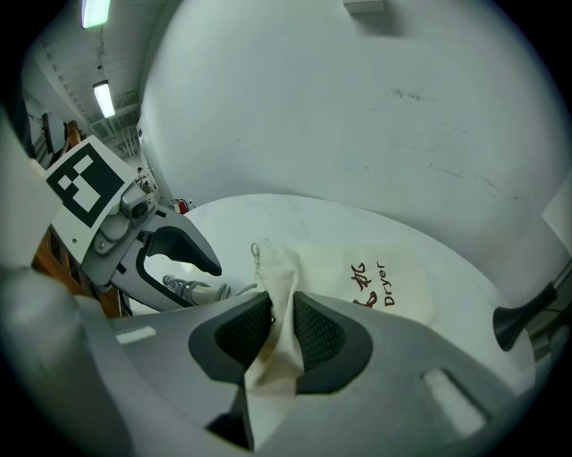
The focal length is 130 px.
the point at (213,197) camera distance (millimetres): 953
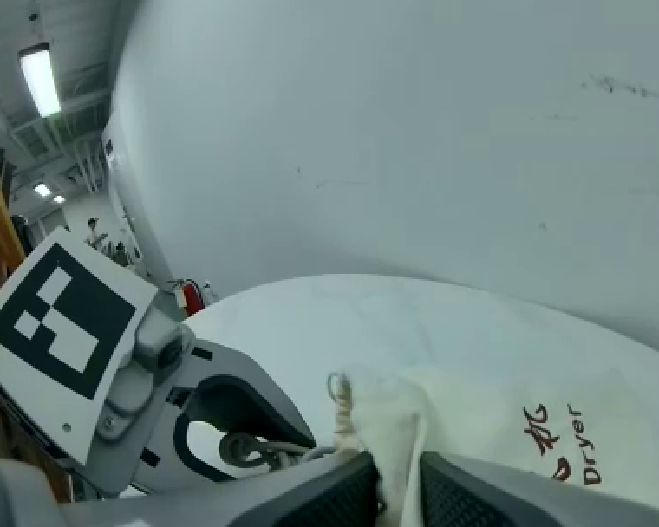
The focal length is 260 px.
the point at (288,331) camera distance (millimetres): 416
